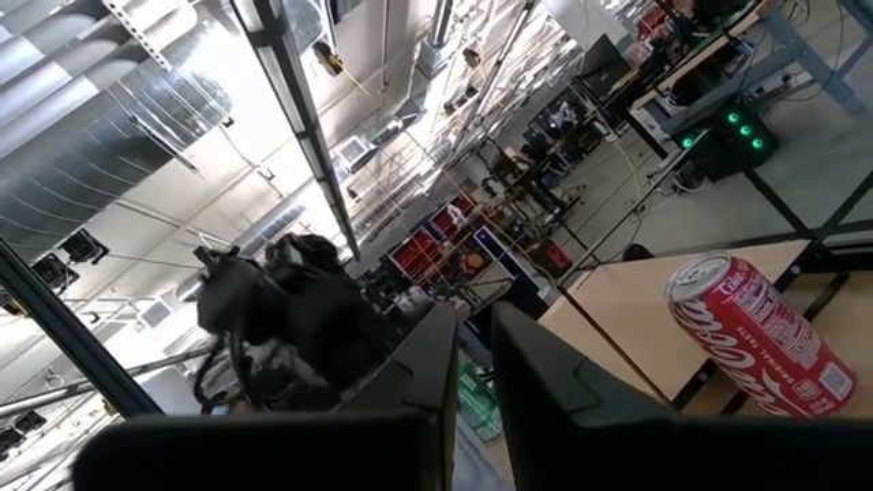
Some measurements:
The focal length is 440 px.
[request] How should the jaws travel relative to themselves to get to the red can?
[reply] Head 0.20 meters right, 0.11 meters down and 0.16 meters forward.
